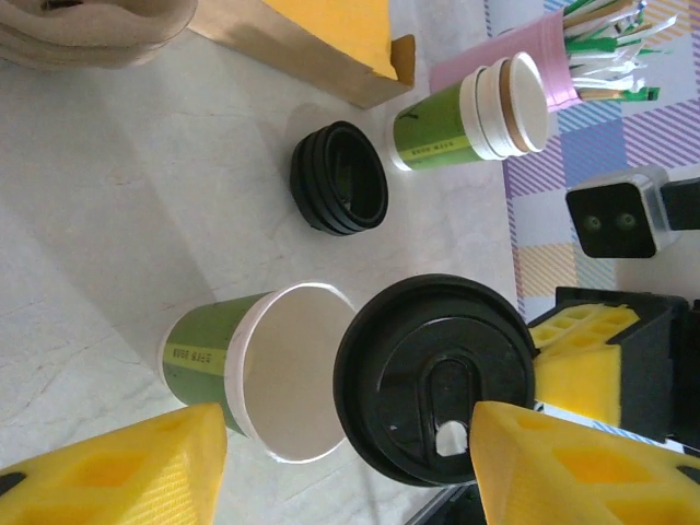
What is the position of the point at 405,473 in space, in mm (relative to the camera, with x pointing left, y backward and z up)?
(-24, -165, -81)

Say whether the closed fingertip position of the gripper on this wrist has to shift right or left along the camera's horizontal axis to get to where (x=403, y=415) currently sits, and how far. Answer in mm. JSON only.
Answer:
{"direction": "right", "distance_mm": 22}

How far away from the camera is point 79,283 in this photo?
235 mm

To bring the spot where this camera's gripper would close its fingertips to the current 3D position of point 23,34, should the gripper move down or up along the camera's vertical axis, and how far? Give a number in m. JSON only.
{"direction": "up", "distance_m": 0.129}

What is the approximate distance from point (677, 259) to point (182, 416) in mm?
230

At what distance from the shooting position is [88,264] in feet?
0.78

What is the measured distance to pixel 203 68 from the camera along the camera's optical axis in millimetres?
303

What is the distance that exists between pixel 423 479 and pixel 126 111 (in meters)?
0.26

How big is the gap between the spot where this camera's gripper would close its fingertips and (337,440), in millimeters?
137

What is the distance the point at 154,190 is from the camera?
27.0 centimetres

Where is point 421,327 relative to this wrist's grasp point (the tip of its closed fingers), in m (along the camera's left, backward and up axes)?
(-0.029, -0.070, 0.011)

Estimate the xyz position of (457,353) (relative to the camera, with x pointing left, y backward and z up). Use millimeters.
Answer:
(-44, -166, -35)

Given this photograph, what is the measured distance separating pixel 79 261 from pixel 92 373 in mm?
62

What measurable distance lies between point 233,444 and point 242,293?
105 millimetres

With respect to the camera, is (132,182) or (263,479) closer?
(132,182)

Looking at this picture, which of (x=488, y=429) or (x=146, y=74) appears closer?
(x=488, y=429)

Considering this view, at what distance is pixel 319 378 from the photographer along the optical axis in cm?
25.2

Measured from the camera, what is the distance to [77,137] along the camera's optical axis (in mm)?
239

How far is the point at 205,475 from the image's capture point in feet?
0.27

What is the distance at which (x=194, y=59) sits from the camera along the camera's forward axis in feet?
0.98

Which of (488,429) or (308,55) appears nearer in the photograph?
(488,429)

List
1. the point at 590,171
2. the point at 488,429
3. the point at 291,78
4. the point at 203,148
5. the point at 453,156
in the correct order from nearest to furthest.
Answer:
the point at 488,429 < the point at 203,148 < the point at 291,78 < the point at 453,156 < the point at 590,171

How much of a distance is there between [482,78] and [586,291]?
0.23 m

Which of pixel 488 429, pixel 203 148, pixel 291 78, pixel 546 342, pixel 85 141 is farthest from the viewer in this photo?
pixel 291 78

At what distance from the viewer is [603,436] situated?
0.235 ft

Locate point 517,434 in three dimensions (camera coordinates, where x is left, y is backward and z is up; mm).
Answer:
(-30, -73, -29)

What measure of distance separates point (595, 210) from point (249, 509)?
0.29 meters
